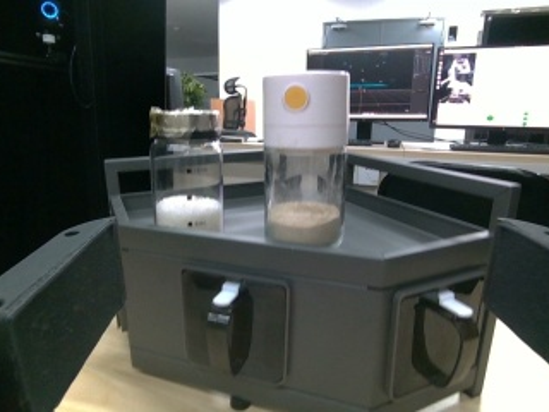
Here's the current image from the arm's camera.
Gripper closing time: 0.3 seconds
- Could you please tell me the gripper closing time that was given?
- 0.3 seconds.
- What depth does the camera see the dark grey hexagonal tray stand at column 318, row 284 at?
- 0.22 metres.
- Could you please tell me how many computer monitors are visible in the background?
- Two monitors.
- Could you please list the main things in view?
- There are two clear containers, a dark grey angular tray unit, computer monitors, an office chair, a plant and a pair of dark gripper fingers.
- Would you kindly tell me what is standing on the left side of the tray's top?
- It is a clear glass jar partly filled with a white granular substance.
